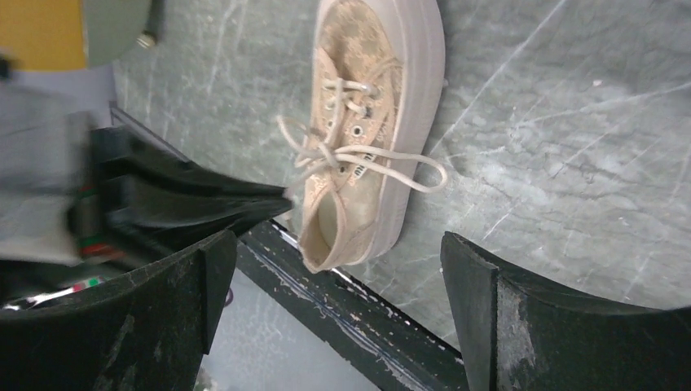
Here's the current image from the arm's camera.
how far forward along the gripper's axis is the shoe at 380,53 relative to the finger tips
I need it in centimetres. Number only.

15.9

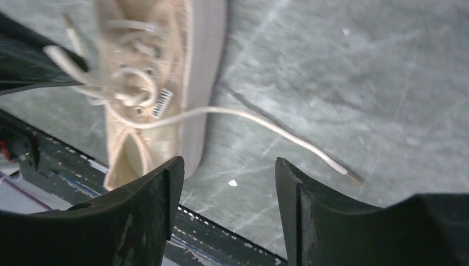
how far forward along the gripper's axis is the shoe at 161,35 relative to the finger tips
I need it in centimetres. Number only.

7.9

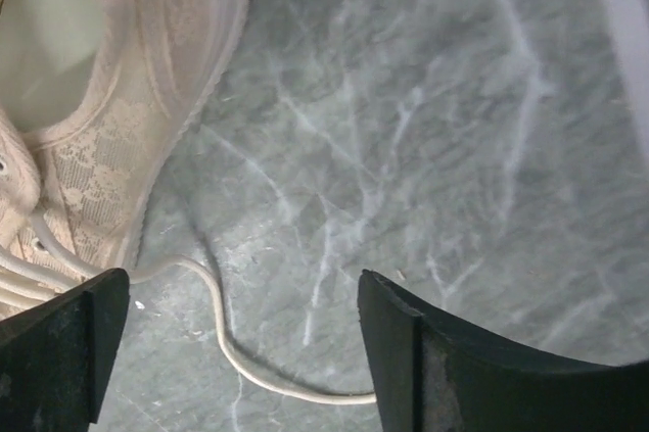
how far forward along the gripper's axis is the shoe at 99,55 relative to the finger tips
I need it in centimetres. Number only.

3.9

